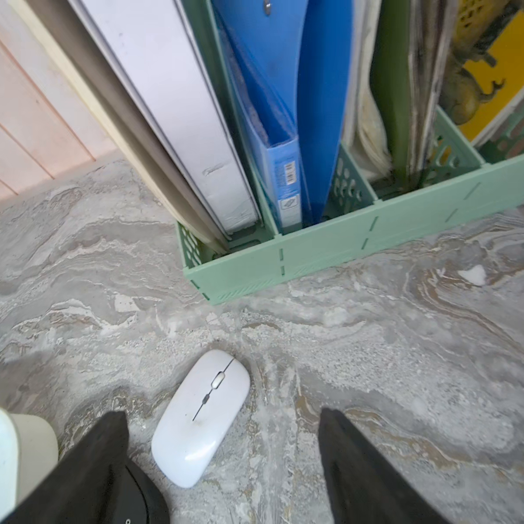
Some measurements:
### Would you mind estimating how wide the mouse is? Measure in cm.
5.9

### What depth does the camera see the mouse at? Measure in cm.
26.5

